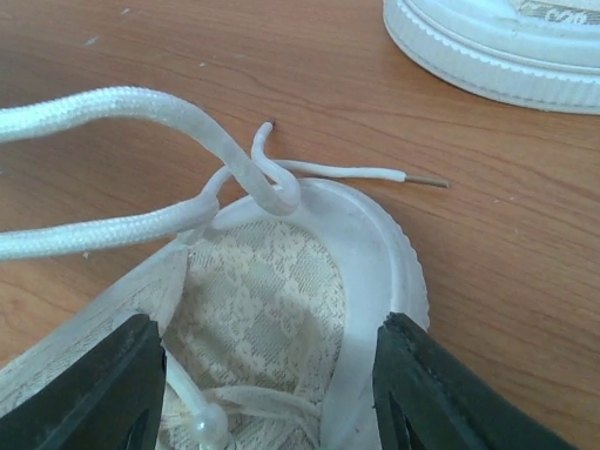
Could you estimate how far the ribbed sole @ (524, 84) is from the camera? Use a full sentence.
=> The z-distance from the camera to the ribbed sole @ (524, 84) is 214 mm.
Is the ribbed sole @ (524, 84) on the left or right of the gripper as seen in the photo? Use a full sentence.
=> To center on the ribbed sole @ (524, 84), the arm must translate right.
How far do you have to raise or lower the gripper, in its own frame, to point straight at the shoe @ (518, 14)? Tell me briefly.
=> The gripper should go 49 mm up.
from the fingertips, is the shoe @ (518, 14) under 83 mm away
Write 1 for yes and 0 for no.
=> 0
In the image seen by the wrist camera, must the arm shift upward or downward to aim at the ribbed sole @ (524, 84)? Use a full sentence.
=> In the wrist camera image, pointing straight at the ribbed sole @ (524, 84) requires the gripper to move up.
